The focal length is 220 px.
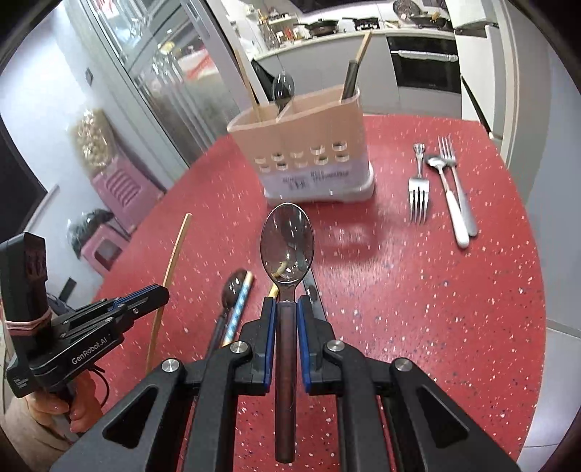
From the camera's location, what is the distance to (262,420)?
15.5 cm

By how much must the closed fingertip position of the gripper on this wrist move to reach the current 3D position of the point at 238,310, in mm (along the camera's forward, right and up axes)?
(102, -51, -30)

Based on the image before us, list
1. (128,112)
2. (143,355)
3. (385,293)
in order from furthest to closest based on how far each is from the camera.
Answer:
(128,112)
(143,355)
(385,293)

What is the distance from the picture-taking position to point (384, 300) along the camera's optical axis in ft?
0.614

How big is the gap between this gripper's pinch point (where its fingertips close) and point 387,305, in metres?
0.108

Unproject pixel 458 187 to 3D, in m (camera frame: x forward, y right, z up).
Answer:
(0.220, 0.229, 0.080)

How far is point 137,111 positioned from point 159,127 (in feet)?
0.566

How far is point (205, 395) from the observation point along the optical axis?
52 mm

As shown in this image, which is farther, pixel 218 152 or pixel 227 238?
pixel 218 152

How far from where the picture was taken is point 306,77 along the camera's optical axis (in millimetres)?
1624

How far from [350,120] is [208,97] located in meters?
0.755

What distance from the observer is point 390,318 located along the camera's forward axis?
0.175m

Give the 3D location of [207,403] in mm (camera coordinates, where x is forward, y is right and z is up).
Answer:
(49, -22, -44)

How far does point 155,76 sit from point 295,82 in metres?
1.549

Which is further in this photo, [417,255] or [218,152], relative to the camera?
[218,152]

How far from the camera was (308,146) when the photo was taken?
22.5cm

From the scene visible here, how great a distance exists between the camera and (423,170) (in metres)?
0.263

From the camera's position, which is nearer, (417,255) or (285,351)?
(285,351)

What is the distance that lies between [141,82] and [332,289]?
3.952ft

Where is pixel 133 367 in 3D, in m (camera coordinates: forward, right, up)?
(0.234, -0.218, -0.172)

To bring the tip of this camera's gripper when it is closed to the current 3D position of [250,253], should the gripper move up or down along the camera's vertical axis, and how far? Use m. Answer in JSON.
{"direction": "up", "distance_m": 0.030}

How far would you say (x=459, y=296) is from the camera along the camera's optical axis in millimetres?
156

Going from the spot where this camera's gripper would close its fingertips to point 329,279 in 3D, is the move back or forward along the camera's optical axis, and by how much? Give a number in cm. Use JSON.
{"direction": "forward", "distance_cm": 9.3}

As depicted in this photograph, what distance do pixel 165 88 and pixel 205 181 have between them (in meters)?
0.610

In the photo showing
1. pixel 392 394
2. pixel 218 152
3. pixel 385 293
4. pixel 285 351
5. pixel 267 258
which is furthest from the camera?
pixel 218 152

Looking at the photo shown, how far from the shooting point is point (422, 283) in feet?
0.592

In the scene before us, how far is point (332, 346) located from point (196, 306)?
0.753 feet
